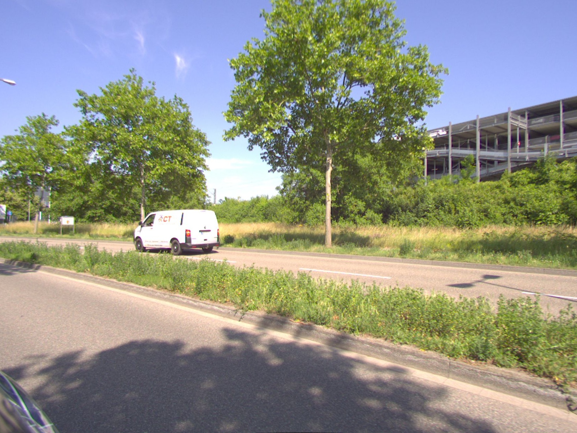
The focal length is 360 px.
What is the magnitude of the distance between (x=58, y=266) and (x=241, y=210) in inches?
2318

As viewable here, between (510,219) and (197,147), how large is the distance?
25.9 m

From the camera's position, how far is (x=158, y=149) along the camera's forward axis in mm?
24201

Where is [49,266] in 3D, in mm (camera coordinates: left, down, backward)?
(7154, 1453, -11107)

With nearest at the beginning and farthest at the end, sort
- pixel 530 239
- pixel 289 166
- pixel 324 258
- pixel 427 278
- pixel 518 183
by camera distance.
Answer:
pixel 427 278
pixel 324 258
pixel 530 239
pixel 289 166
pixel 518 183

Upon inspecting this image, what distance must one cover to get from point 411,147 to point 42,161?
107 feet

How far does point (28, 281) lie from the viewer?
947 cm

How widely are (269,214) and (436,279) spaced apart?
5132 centimetres

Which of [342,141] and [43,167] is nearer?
[342,141]

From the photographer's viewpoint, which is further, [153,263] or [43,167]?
[43,167]

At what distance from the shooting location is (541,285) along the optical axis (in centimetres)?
767

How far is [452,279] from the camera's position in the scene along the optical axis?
28.0ft

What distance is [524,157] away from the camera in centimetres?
5518

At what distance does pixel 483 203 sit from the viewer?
1308 inches

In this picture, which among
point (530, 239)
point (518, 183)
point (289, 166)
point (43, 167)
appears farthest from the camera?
point (43, 167)

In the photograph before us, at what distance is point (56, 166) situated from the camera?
115 feet

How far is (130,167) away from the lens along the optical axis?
26.5 meters

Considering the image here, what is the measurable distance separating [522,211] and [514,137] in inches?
1926

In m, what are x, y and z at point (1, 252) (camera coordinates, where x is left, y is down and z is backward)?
(11.34, 1.37, -14.71)

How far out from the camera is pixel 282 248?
1622cm

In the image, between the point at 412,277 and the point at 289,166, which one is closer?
the point at 412,277

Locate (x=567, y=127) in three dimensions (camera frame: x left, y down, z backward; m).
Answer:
(-48.73, -14.98, -60.80)

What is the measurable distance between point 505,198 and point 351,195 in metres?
13.8
